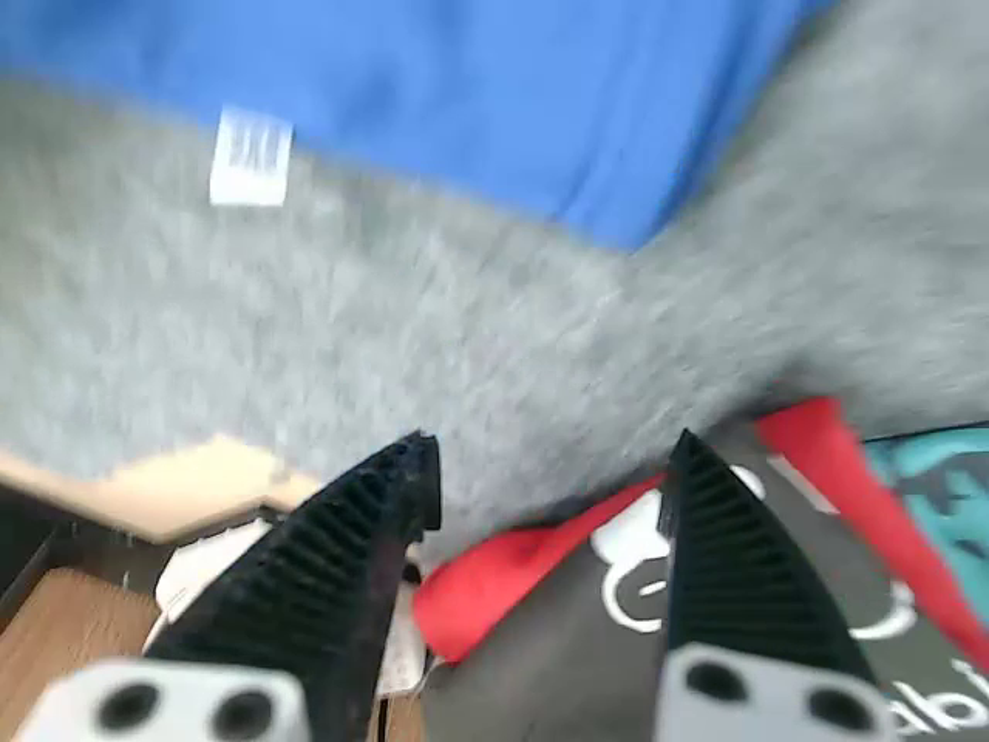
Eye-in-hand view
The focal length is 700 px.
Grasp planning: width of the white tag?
roughly 19 millimeters

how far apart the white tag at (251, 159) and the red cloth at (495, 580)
roughly 137 millimeters

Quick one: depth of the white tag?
roughly 172 millimeters

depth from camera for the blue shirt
roughly 154 millimeters

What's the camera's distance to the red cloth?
roughly 213 millimeters

